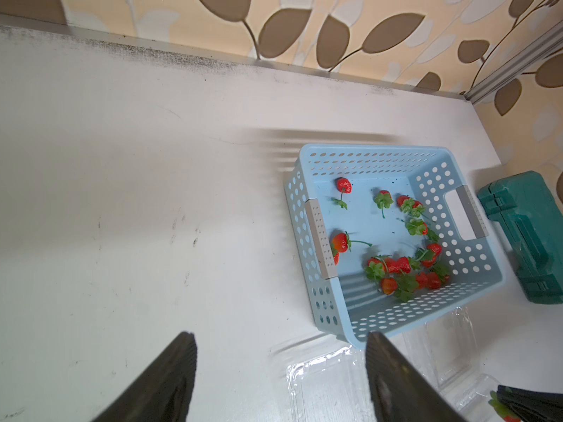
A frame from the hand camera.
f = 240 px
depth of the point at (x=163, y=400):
3 inches
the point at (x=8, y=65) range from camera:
10 inches
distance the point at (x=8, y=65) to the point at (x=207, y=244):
12 inches
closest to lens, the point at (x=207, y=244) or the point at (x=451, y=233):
the point at (x=207, y=244)
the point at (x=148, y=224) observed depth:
11 inches
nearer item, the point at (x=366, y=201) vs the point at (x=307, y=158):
the point at (x=307, y=158)
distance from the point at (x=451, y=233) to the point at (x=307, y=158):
12 inches
